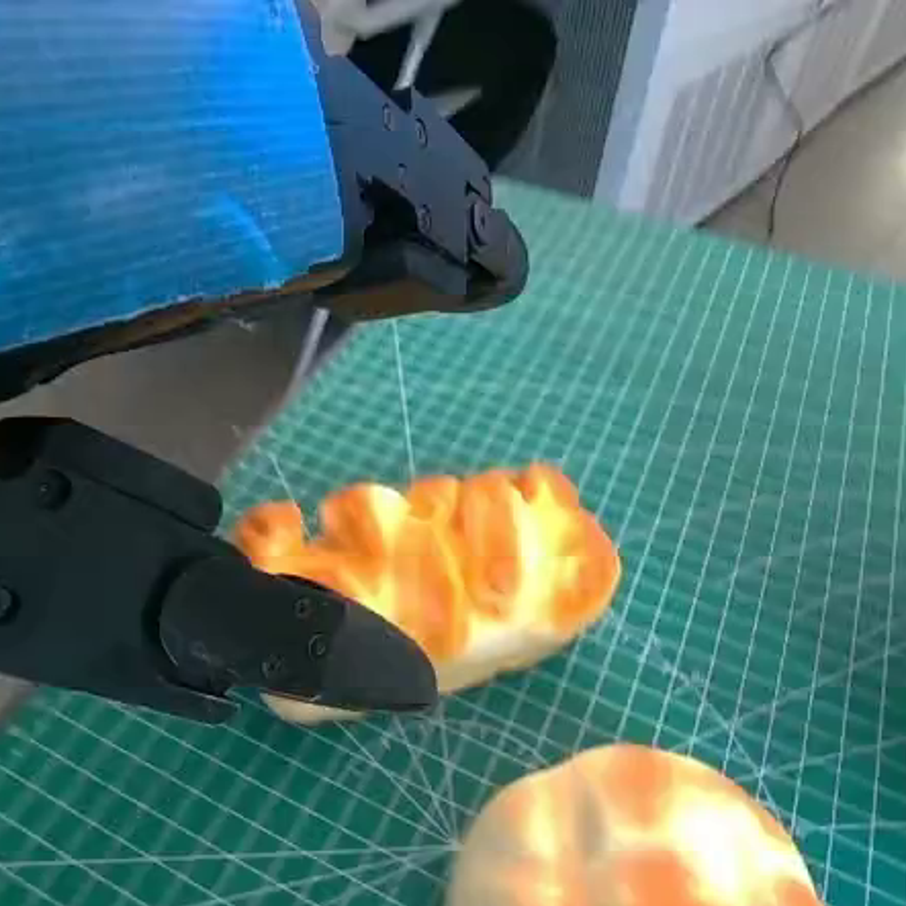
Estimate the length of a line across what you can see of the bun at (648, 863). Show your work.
Physical span ≈ 7.6 cm
Endpoints: (453, 863), (804, 863)
Span in the image = 804 - 453 = 351 px
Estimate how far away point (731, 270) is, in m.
0.390
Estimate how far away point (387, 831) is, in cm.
20.9
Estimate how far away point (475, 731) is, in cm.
22.9
